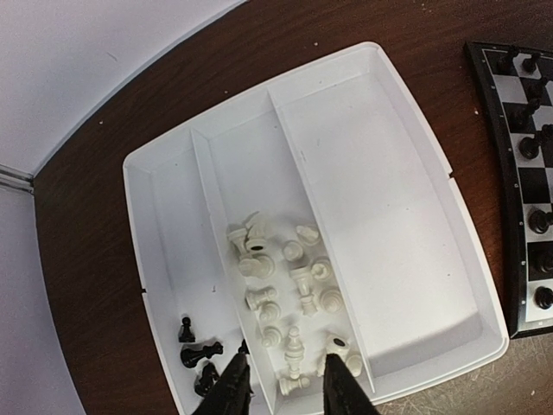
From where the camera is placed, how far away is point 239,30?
0.309 metres

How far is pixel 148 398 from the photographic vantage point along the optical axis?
256 millimetres

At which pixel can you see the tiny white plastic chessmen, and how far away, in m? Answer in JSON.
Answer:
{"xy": [298, 285], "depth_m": 0.226}

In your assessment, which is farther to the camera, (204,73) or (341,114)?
(204,73)

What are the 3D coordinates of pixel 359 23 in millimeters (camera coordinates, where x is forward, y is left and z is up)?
(268, -84, 213)

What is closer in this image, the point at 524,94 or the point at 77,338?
the point at 524,94

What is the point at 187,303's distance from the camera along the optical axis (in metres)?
0.257

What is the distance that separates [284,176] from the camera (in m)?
0.254

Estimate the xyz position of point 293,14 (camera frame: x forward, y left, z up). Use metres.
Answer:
(0.294, -0.011, 0.243)

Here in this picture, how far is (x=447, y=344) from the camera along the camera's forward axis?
19.4cm

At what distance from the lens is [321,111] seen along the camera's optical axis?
25.6 cm

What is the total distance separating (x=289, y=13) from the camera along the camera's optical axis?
296 millimetres

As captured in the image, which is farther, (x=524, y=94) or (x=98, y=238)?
(x=98, y=238)

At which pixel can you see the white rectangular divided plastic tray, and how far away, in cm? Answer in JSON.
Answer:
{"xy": [415, 216], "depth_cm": 22.0}

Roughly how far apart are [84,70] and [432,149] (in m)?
0.449

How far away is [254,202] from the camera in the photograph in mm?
257

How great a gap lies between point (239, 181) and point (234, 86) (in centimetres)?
11.3

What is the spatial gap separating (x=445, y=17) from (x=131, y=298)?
0.473 m

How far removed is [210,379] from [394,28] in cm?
39.9
